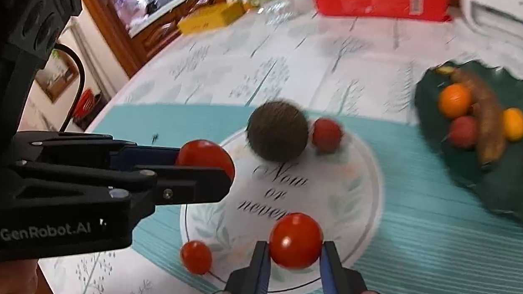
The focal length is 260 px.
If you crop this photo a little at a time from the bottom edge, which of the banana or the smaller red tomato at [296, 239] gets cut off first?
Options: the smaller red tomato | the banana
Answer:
the smaller red tomato
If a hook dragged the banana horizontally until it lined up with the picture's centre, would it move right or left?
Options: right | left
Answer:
left
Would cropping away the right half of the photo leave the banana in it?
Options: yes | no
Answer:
no
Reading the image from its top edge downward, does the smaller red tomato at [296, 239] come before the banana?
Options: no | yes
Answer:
no
